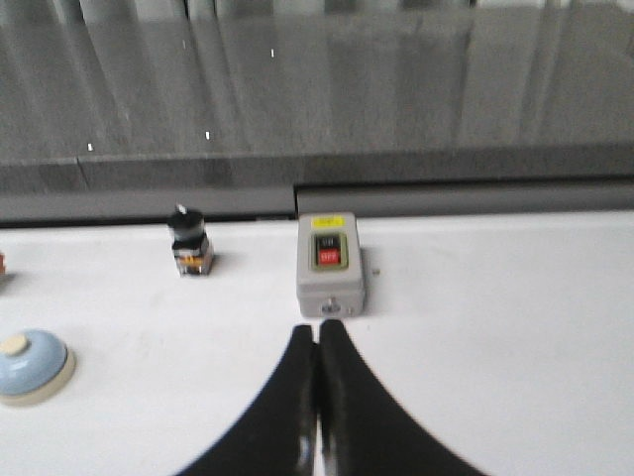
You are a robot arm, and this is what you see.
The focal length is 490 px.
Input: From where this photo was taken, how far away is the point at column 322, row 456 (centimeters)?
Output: 9.3 cm
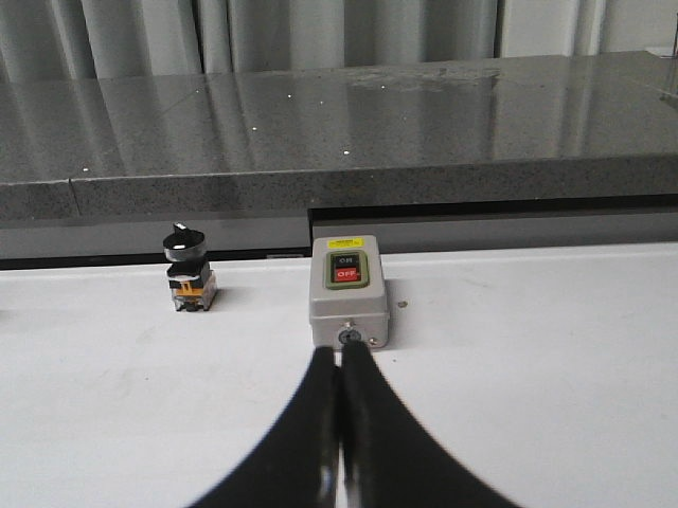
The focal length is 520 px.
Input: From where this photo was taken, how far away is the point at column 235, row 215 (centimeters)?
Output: 52.1 cm
